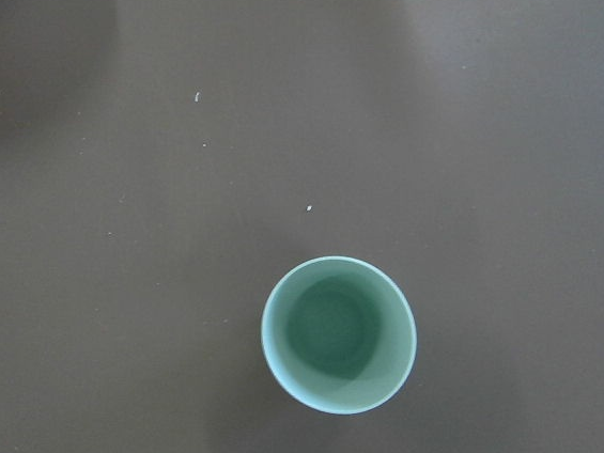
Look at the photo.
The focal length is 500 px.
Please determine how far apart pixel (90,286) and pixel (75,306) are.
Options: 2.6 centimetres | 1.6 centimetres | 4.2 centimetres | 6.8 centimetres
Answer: 1.6 centimetres
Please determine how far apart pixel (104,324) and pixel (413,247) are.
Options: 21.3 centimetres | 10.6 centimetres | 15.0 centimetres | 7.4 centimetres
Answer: 21.3 centimetres
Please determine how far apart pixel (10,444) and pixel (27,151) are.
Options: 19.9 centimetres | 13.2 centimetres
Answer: 19.9 centimetres
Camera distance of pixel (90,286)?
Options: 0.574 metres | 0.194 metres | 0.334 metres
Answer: 0.334 metres
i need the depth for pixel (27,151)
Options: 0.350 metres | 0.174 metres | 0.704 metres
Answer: 0.350 metres
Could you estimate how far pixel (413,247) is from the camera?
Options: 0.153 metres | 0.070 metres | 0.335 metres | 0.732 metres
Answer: 0.335 metres
